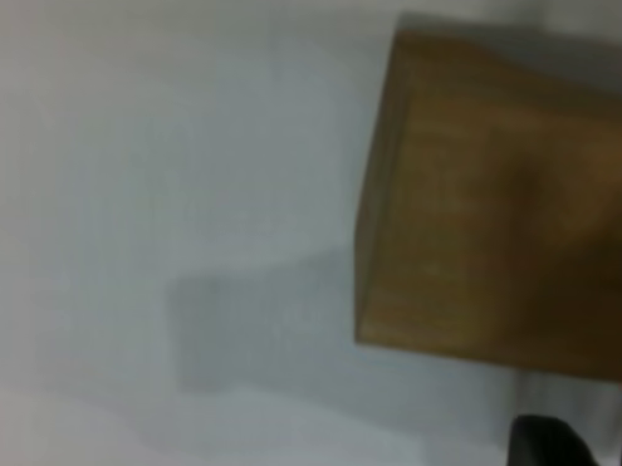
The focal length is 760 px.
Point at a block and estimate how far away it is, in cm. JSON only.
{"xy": [522, 207], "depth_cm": 10.0}
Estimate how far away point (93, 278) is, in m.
0.148
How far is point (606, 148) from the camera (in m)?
0.097
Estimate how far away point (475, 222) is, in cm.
10.1
